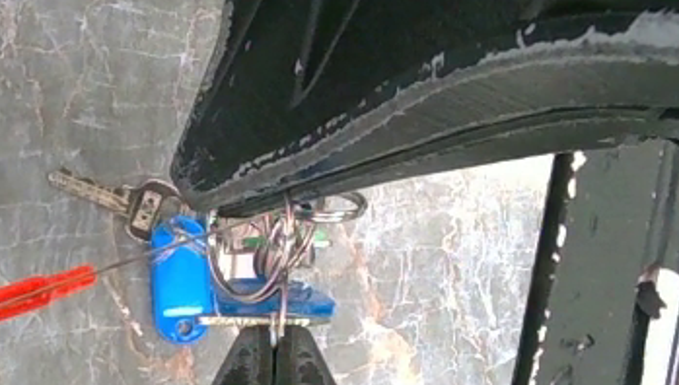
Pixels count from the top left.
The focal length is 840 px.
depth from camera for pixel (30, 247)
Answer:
31.2 cm
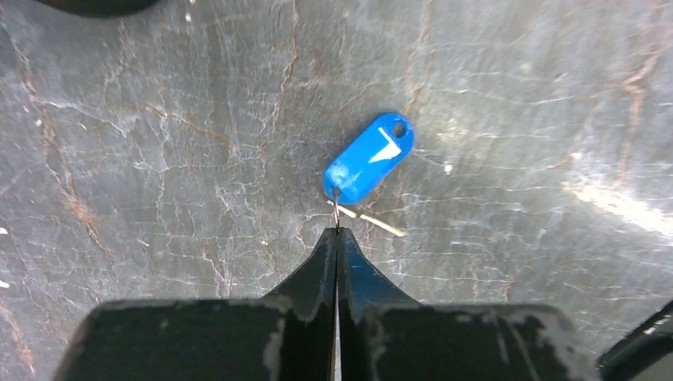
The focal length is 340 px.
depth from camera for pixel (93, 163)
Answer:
17.5 cm
